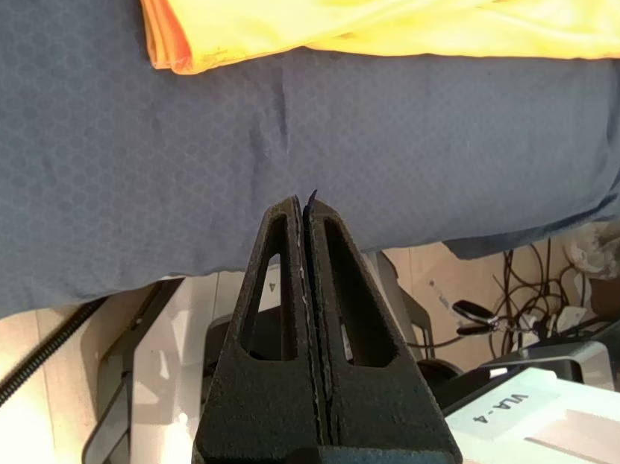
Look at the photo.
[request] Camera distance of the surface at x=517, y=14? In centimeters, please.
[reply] 37.2 centimeters
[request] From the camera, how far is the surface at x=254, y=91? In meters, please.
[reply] 0.251 meters
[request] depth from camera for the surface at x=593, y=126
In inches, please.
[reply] 18.1 inches
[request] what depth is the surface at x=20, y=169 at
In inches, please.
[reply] 7.9 inches
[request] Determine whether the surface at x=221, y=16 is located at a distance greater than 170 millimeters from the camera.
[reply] yes
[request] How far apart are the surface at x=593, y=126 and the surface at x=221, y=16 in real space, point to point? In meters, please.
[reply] 0.378 meters
